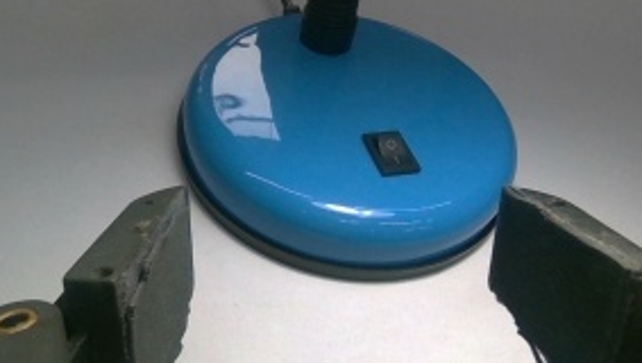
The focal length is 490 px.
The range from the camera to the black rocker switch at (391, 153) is 181 mm.
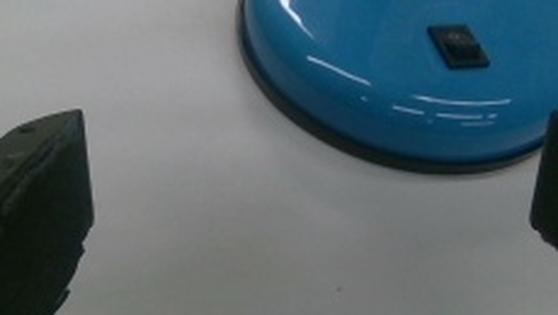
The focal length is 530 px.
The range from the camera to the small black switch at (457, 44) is 185 mm.
